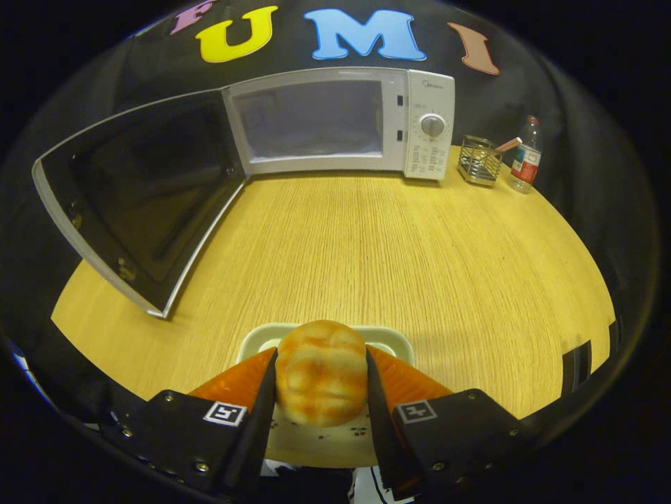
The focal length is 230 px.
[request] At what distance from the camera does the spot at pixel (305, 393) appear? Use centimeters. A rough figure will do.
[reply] 9 centimetres
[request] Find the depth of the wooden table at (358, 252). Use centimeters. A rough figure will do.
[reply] 28 centimetres
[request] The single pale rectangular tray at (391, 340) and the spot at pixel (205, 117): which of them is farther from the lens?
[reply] the spot at pixel (205, 117)
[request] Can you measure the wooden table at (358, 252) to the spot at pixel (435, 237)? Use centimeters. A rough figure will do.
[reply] 11 centimetres
